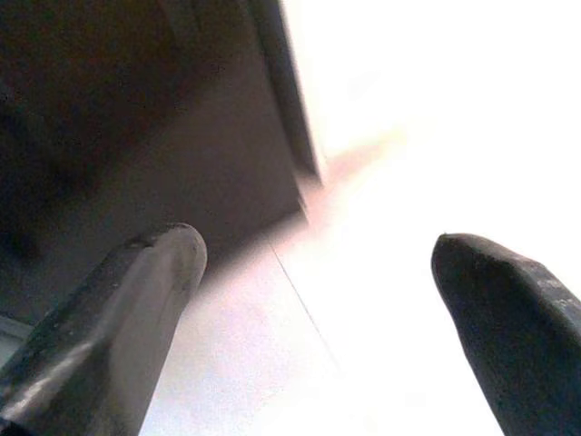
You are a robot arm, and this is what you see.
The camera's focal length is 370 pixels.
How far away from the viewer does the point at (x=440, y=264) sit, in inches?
3.9

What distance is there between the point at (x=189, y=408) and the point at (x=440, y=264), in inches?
33.5

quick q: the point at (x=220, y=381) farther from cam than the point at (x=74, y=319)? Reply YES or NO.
YES

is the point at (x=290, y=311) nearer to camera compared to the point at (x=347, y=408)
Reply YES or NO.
NO

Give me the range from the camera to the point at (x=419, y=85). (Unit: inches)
35.4

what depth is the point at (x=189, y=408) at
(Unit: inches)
31.4

